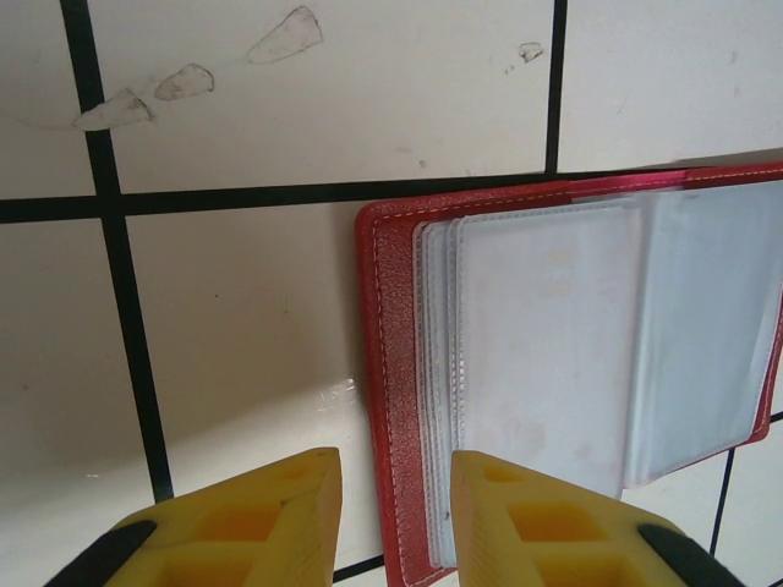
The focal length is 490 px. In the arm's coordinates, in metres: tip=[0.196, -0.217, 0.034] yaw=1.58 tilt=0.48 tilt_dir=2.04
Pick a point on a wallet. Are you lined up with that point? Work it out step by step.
Wallet: at (578, 330)
Where the gripper would land: (349, 413)
Offset right in the picture ~ 0.061 m
Offset up in the picture ~ 0.015 m
Picture right, in the arm's axes = (cos(yaw), sin(yaw)) = (cos(1.58), sin(1.58)) = (-0.009, 1.000)
Picture up, in the arm's axes = (-sin(yaw), cos(yaw)) = (-1.000, -0.009)
Move = offset right * picture right + offset up * picture up = 0.061 * (-0.009, 1.000) + 0.015 * (-1.000, -0.009) = (-0.016, 0.061) m
Goal = tip + move = (0.196, -0.217) + (-0.016, 0.061) = (0.180, -0.156) m
Distance to move = sqrt((-0.016)**2 + 0.061**2) = 0.063 m
Lined up (within 0.02 m)? 0.063 >= 0.02, so no
